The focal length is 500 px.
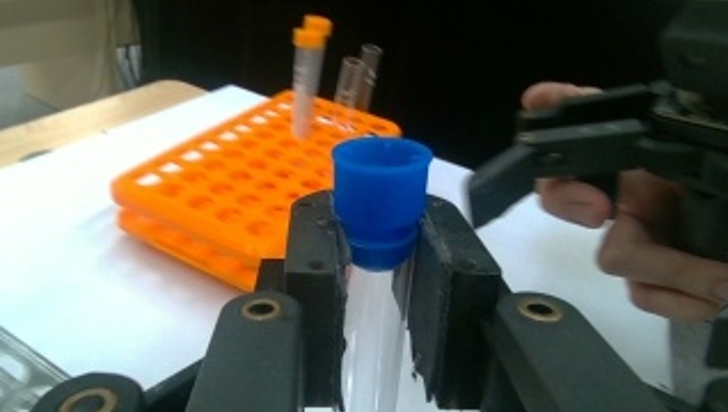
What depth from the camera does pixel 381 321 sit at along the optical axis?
0.100m

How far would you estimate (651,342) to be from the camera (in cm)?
34.8

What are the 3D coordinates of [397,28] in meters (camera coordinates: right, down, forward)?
(0.070, -0.391, 1.125)

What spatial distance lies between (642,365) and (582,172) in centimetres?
17.5

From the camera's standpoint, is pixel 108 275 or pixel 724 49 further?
pixel 108 275

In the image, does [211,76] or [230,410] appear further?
[211,76]

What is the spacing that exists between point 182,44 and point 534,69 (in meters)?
0.976

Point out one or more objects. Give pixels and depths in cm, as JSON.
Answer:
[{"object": "tube", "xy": [367, 339], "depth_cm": 10.1}]

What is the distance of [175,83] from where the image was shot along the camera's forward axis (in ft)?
2.107

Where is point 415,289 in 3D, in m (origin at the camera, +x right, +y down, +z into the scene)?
(0.010, 0.016, 0.097)

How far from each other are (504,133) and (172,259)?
0.881 meters

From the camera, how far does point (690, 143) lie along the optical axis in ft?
0.695

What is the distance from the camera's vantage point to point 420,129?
1180 millimetres

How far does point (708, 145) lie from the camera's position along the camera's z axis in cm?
20.7

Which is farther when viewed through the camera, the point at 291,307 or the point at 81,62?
the point at 81,62

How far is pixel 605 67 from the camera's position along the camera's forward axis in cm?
93.9

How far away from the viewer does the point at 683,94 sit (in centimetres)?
22.2

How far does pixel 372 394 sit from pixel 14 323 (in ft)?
0.818
